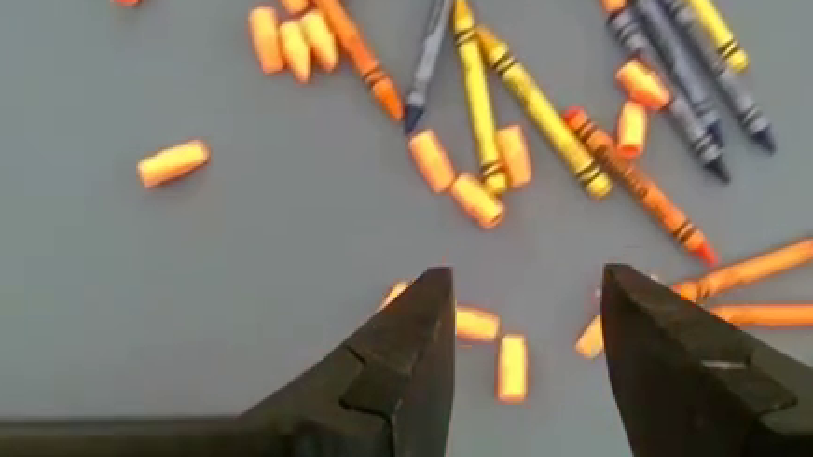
Swinging the camera left or right: which one points it more away from the yellow crayon near 543,116? left
A hand reaching in from which edge of the photo is more likely to knock the yellow crayon near 543,116, right or left? right
